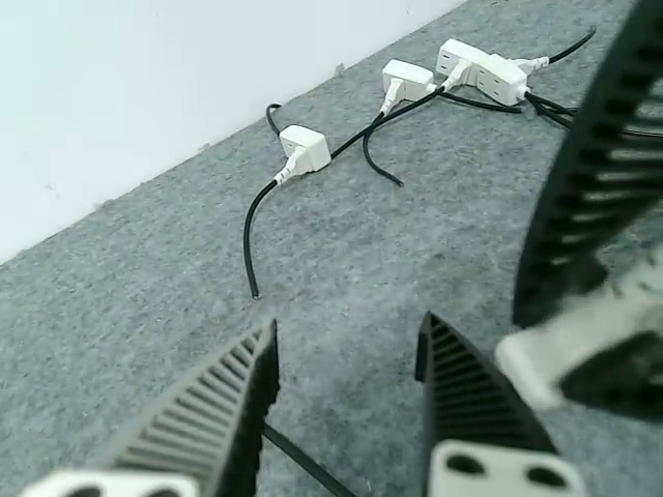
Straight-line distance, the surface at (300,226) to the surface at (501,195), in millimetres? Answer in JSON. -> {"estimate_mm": 153}
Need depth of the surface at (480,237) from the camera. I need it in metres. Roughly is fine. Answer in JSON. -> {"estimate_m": 0.32}
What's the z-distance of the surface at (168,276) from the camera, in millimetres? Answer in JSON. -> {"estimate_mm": 356}
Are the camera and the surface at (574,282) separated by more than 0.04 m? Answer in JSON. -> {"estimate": true}
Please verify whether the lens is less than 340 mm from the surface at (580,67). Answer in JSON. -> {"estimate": false}
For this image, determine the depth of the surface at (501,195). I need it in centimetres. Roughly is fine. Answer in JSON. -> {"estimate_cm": 34}
